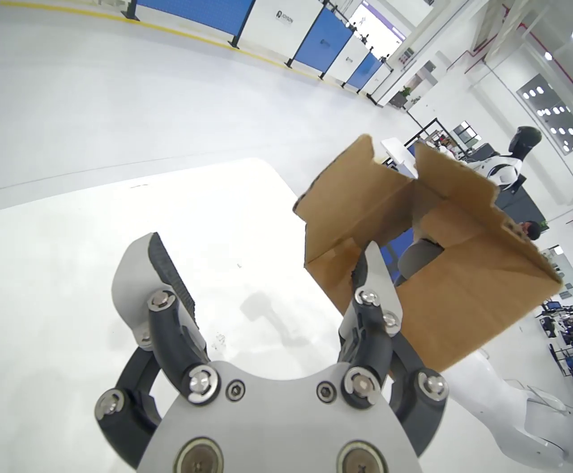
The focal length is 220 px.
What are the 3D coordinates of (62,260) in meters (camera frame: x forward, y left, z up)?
(0.261, 0.280, -0.024)

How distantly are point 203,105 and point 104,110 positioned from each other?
0.790 metres

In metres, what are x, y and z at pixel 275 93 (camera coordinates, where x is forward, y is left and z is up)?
(2.782, 0.039, 1.966)

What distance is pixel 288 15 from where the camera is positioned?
9.620ft

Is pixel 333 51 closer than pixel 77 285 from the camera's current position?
No

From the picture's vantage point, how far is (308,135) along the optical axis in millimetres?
2670

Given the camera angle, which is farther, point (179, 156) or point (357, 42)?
point (357, 42)

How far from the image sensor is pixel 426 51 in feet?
17.261

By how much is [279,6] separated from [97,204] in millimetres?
4016

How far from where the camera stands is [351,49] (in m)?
4.344

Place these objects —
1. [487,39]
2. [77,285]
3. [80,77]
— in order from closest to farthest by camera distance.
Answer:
1. [77,285]
2. [80,77]
3. [487,39]

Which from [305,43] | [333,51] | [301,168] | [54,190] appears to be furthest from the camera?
[333,51]

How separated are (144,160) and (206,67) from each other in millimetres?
1632

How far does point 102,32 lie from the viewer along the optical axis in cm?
153.9

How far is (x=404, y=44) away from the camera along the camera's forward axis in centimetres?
534.4

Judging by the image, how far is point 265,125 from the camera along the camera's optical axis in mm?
2205

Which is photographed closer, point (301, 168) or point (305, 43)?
point (301, 168)

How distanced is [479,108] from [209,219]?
29.842ft

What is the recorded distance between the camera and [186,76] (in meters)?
1.858

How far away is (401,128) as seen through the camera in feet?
20.480

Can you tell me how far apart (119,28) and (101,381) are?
2.777 m

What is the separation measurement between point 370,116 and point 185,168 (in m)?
5.864

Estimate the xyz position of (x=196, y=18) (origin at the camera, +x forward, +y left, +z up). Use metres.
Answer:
(2.278, 0.948, 2.580)
